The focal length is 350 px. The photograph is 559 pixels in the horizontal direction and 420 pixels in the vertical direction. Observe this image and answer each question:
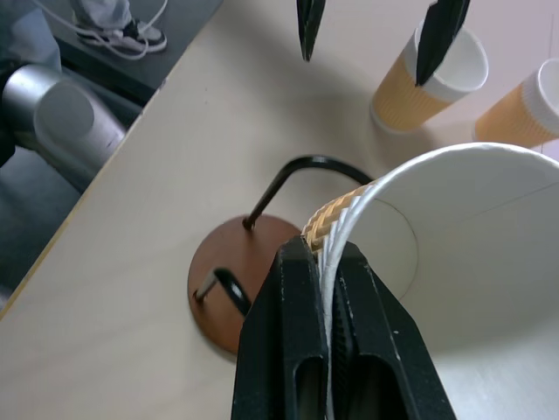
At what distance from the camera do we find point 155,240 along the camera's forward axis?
0.817 feet

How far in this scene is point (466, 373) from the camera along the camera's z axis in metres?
0.11

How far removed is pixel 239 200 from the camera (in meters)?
0.28

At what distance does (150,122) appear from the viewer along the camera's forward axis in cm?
27.9

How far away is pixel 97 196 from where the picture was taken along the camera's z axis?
0.25 m

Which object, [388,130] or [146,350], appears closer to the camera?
[146,350]

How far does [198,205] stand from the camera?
0.27m

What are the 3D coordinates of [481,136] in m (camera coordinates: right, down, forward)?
(0.220, -0.077, 0.364)

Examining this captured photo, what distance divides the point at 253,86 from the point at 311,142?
0.245ft

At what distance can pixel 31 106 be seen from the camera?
0.33m

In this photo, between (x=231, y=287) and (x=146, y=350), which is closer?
(x=231, y=287)

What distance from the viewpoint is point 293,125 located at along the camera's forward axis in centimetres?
31.7

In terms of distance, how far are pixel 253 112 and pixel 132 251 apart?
0.516 feet

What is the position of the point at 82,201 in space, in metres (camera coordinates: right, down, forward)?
(-0.137, -0.006, 0.244)

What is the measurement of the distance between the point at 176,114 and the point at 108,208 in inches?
3.81

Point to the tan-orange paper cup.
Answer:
(454, 237)

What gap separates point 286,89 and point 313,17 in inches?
5.50

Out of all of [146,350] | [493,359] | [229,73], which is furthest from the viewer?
[229,73]
